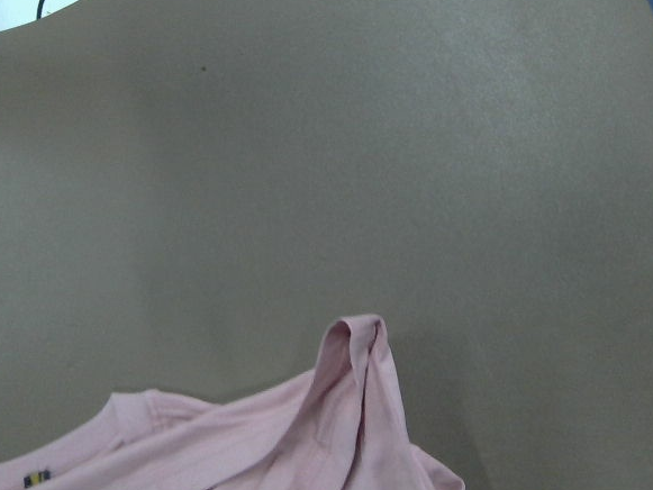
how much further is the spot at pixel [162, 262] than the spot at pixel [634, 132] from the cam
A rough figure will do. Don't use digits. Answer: five centimetres
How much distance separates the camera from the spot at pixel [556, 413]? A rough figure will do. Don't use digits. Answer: twenty-one centimetres
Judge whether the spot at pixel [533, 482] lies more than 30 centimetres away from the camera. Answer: no
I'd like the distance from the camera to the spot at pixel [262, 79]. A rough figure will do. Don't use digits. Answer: twenty-eight centimetres
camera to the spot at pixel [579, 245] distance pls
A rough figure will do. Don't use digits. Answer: twenty-two centimetres
